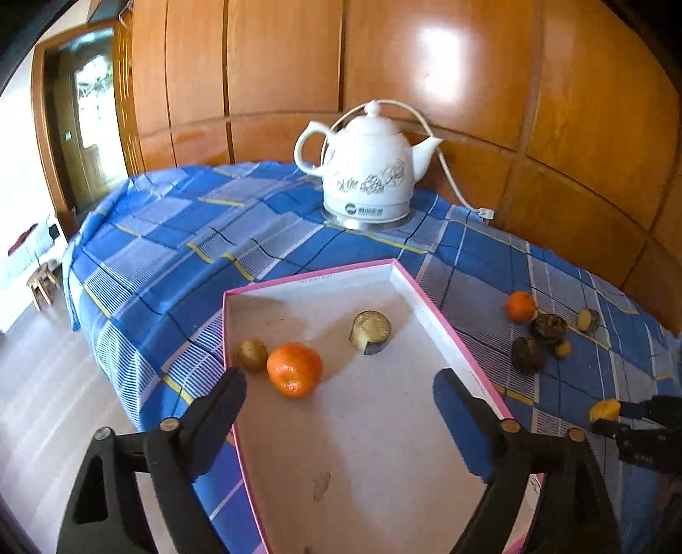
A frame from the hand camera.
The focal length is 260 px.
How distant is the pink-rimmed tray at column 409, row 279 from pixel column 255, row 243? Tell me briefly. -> Around 20.9 centimetres.
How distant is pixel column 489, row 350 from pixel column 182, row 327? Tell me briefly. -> Around 32.0 centimetres.
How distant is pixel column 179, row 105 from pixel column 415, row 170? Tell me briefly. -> Around 90.5 centimetres.
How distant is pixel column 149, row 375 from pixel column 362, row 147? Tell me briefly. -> Around 38.1 centimetres.
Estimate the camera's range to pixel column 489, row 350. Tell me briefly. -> The camera is 24.0 centimetres from pixel column 489, row 350.
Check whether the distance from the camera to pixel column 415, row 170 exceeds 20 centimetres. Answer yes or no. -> yes
